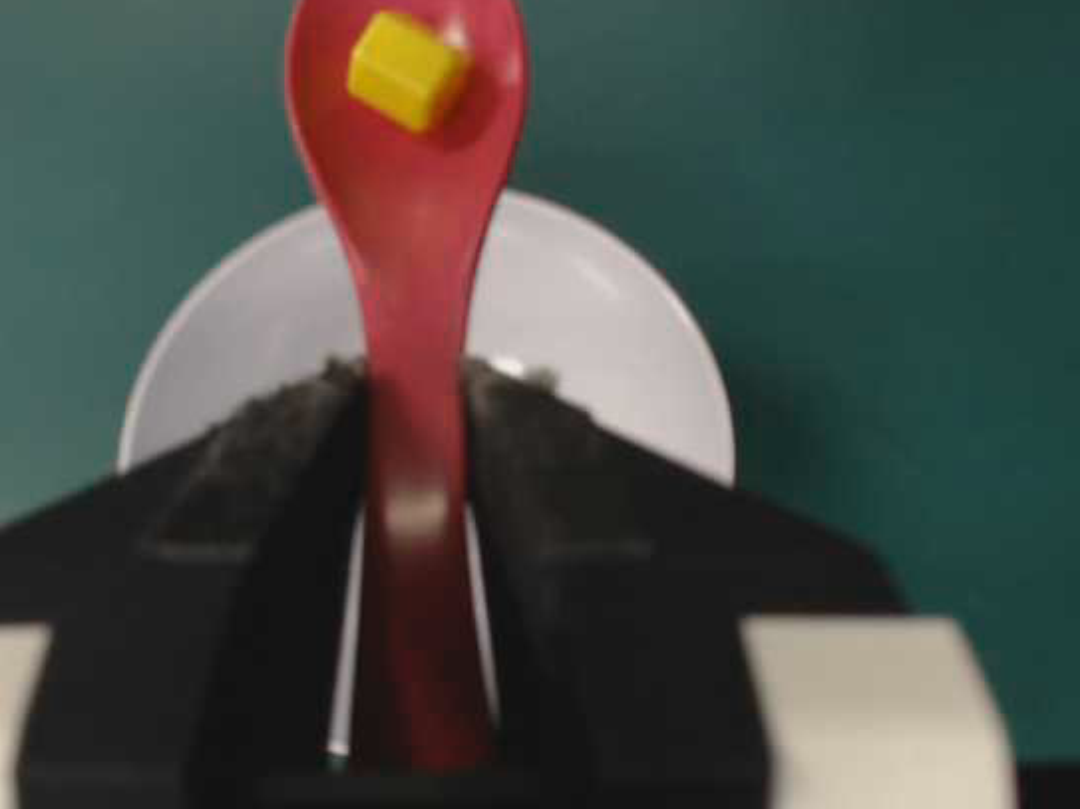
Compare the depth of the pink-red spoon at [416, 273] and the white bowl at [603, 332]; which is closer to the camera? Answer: The pink-red spoon.
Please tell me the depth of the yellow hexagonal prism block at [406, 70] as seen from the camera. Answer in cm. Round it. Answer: Roughly 17 cm.
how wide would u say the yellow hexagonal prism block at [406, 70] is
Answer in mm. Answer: Roughly 15 mm.
